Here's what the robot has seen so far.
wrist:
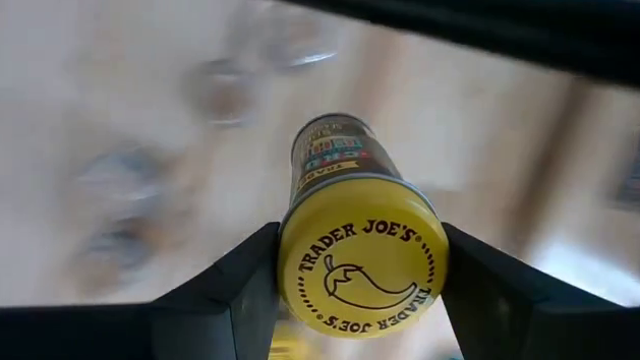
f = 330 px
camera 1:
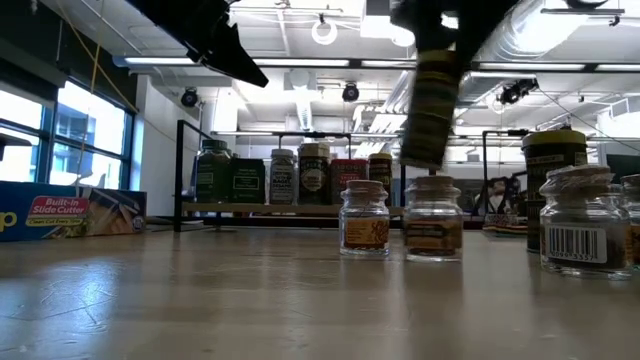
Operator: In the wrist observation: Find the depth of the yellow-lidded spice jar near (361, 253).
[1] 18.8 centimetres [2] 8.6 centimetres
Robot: 2
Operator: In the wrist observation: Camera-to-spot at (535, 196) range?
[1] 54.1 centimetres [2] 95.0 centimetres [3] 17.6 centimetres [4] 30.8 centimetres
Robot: 4
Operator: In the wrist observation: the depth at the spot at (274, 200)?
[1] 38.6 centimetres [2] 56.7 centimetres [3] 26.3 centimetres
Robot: 3
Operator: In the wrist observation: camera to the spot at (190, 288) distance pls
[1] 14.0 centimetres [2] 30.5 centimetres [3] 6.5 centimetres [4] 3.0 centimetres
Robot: 3
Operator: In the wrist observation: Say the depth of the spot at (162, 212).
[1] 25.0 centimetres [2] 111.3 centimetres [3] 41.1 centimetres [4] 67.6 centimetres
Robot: 1
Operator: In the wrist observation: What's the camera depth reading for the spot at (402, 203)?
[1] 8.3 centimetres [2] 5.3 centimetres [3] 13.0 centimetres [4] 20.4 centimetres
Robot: 1
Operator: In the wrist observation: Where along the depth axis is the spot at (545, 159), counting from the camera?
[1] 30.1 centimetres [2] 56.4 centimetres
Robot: 1
